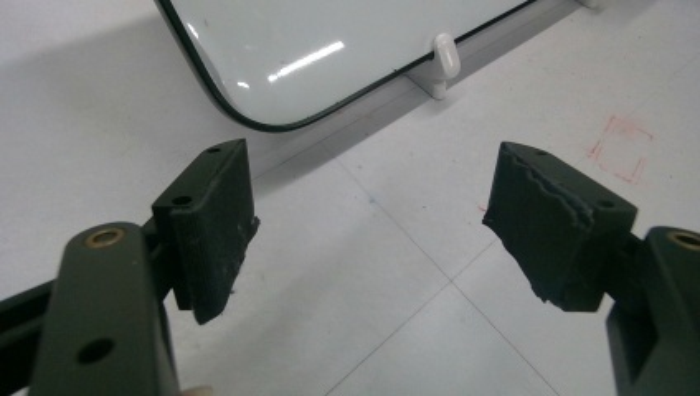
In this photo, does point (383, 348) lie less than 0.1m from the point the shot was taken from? No
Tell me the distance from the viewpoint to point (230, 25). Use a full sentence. The camera's distance to point (230, 25) comes out to 0.132m.
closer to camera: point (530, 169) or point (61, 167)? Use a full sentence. Measured from the camera, the closer of point (530, 169) and point (61, 167) is point (530, 169).
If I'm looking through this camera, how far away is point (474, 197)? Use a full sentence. The distance from the camera to point (474, 197) is 0.175m.
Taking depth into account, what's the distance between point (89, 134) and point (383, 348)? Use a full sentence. A string stretched from point (89, 134) to point (383, 348) would measure 0.172m.
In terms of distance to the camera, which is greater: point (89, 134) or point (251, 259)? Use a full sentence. Of point (89, 134) and point (251, 259), the one with the larger depth is point (89, 134).
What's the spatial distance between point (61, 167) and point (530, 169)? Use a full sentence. Going straight from point (61, 167) to point (530, 169) covers 0.195m.
